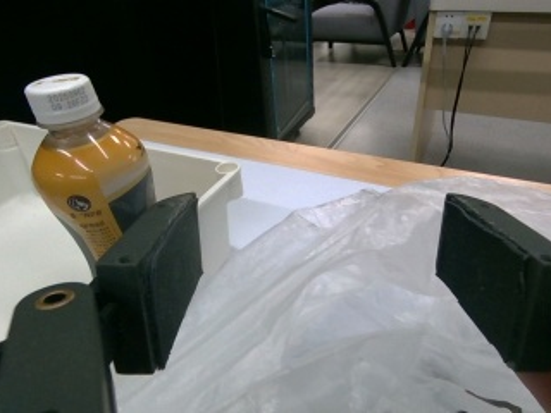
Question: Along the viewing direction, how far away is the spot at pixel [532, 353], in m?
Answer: 0.070 metres

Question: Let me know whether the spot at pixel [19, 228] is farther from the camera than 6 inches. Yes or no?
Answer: yes

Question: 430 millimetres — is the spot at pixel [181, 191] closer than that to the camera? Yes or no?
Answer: yes

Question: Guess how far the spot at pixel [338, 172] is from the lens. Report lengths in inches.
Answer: 17.8 inches

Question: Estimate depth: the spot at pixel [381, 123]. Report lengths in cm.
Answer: 214.3 centimetres

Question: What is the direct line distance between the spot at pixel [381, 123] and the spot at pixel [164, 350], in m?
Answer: 2.225 metres

